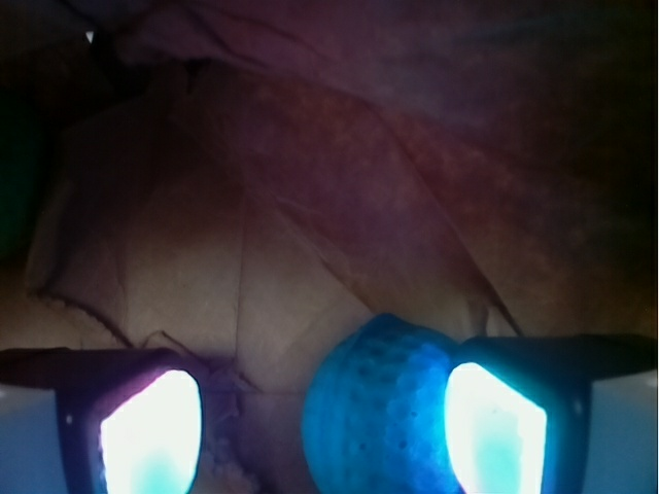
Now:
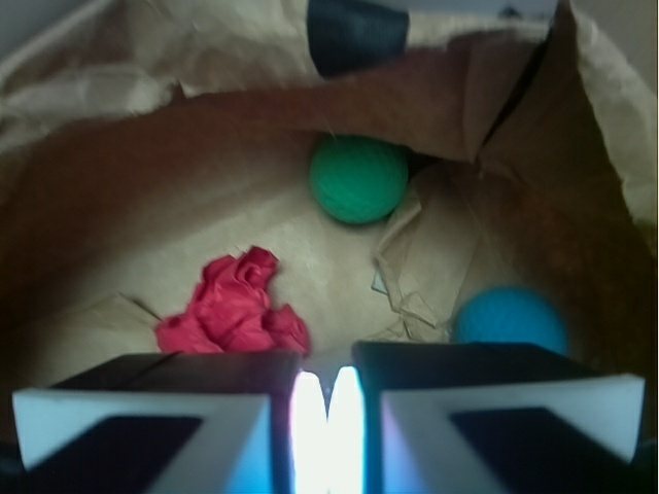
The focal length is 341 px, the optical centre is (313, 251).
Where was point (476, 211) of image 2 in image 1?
[228, 160]
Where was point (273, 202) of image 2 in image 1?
out of view
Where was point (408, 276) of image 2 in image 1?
[141, 309]
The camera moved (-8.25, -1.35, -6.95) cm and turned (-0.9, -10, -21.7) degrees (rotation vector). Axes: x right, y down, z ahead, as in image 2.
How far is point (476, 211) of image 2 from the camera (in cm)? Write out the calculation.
In image 1: (228, 160)
Lens distortion: small
With the camera's turn undone = (228, 160) rotated by (0.9, 10, 21.7) degrees = (327, 142)
Shift in x = 327 − 476 = -149 px
Pixels from centre = 327 − 313 = 14 px
Depth = (focal length × move right − pixels from centre × move ahead) / shift = (341 × (-8.25) − 14 × (-6.95)) / (-149) = (-2813.25 − (-97.3)) / (-149) = -2715.95 / (-149) = 18.2 cm
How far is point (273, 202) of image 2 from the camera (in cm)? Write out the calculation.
In image 1: out of view, so can't triangulate
Estimated depth ≈ 17.5 cm
